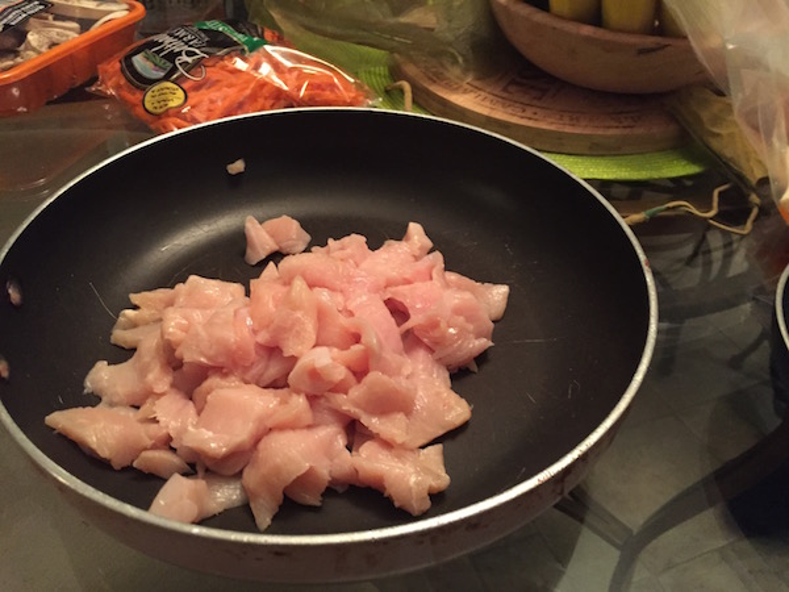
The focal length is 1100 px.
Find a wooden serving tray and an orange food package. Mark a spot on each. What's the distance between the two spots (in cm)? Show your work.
Wooden serving tray: pixel (545, 109), depth ≈ 76.0 cm
Orange food package: pixel (220, 76), depth ≈ 77.1 cm
Difference in the image plane ≈ 22.8 cm
Depth difference = 77.1 - 76.0 = 1.1 cm
Total distance = sqrt(difference in the image plane^2 + depth difference^2) = sqrt(22.8^2 + 1.1^2) = 22.8 cm
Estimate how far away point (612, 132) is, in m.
0.735
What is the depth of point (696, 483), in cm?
60.8
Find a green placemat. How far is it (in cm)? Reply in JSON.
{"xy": [572, 162], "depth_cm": 73.7}
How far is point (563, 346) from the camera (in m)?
0.626
